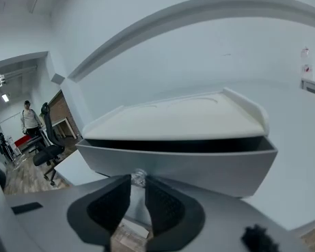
i need the depth for the spot at pixel [82, 126]
A. 1609 millimetres
B. 891 millimetres
-> A
From where this photo was taken, how far away is the spot at pixel [90, 154]?
A. 59 millimetres
B. 124 millimetres
C. 260 millimetres
-> B
What distance is there between the spot at pixel [125, 161] and the spot at pixel [90, 154]?
A. 59 millimetres
B. 305 millimetres
C. 102 millimetres
D. 177 millimetres
-> A
What's the camera's distance to the spot at pixel [94, 119]?
A. 948 millimetres
B. 2935 millimetres
C. 5164 millimetres
D. 1669 millimetres
-> D
How much farther from the viewer is the spot at pixel [55, 146] than the spot at pixel [125, 161]?
A. 644 millimetres
B. 1448 millimetres
C. 966 millimetres
D. 430 millimetres
-> C
Can you estimate how far the spot at pixel [55, 146] is from the spot at pixel [113, 62]?
A. 1500 millimetres
B. 820 millimetres
-> A
